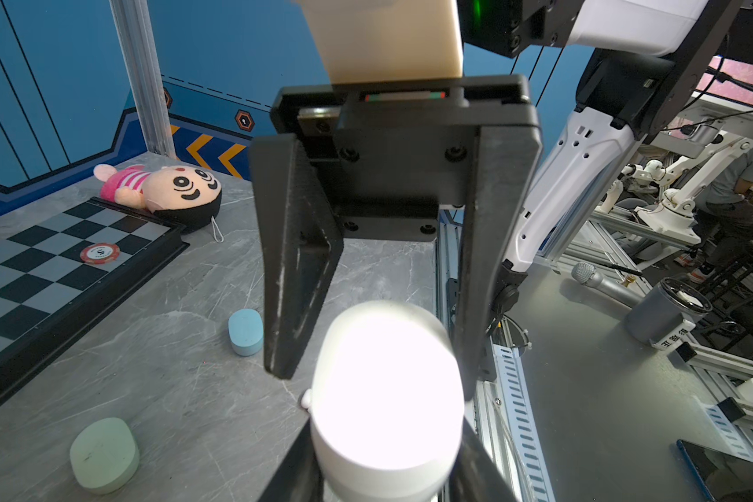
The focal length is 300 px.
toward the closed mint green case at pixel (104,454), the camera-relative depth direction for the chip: closer
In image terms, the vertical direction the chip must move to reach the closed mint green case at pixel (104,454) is down.
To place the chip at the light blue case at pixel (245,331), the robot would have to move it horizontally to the right in the image.
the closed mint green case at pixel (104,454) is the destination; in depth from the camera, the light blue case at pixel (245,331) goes closer
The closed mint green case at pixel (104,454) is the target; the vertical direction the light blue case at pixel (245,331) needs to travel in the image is down.
